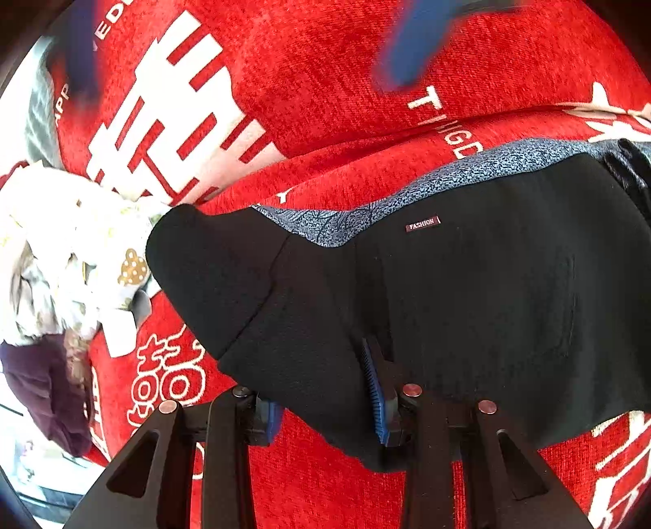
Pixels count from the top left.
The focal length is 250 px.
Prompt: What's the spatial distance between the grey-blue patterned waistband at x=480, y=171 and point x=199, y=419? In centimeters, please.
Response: 23.7 cm

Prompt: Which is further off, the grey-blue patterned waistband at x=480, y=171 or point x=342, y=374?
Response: The grey-blue patterned waistband at x=480, y=171

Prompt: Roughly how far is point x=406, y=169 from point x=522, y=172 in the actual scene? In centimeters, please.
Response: 12.6 cm

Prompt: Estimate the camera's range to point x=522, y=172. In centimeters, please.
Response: 14.5 cm

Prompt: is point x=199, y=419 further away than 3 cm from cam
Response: Yes

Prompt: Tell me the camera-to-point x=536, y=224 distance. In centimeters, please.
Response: 13.2 cm

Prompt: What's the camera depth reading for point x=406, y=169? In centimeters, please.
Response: 24.2 cm

